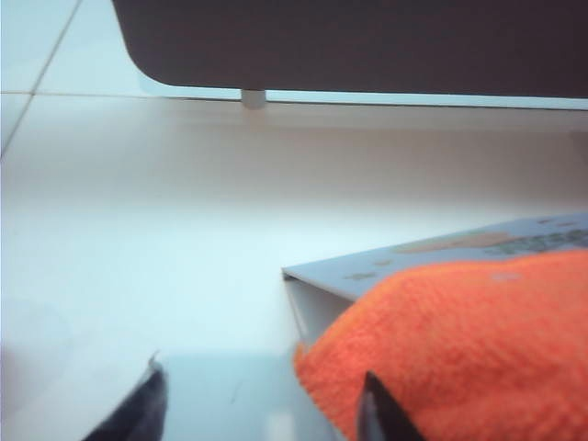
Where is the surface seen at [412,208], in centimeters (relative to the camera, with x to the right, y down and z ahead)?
(8.9, -1.1, 33.5)

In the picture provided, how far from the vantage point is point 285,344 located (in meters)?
0.26

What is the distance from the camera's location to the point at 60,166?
336 mm

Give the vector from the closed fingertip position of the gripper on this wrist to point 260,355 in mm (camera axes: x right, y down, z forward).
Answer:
(-16, 44, 162)

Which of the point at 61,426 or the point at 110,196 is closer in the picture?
the point at 61,426

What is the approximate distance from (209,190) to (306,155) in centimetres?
9.0

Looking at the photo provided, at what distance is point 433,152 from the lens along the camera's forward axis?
37.3cm

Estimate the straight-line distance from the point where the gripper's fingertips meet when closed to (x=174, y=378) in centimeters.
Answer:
17.3

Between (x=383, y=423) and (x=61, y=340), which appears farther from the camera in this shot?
(x=61, y=340)

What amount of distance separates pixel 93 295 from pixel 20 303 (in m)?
0.04

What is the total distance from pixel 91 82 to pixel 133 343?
27.1 cm

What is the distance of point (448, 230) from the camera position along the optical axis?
1.063ft

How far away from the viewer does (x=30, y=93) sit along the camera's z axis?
1.264 feet

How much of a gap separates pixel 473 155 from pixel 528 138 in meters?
0.06

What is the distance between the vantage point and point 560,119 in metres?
0.41

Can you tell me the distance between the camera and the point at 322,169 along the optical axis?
354 mm

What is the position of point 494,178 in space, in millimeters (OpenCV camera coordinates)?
(165, -37, 359)

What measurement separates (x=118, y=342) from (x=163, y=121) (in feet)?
0.66

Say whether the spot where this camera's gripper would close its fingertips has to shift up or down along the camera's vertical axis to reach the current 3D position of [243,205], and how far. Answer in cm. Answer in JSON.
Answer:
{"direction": "up", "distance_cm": 5.1}

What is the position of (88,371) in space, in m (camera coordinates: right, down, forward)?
(-0.124, 0.088, 0.245)

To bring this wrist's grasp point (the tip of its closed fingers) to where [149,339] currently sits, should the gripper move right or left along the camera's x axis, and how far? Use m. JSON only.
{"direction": "left", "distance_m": 0.085}

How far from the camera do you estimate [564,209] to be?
34.2cm

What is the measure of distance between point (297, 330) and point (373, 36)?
0.783 feet

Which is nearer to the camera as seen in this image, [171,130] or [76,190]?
[76,190]

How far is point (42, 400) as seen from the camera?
0.23 meters

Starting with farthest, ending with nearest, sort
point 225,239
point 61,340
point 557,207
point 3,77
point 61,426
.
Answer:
point 3,77
point 557,207
point 225,239
point 61,340
point 61,426

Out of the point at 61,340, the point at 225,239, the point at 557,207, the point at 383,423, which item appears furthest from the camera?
the point at 557,207
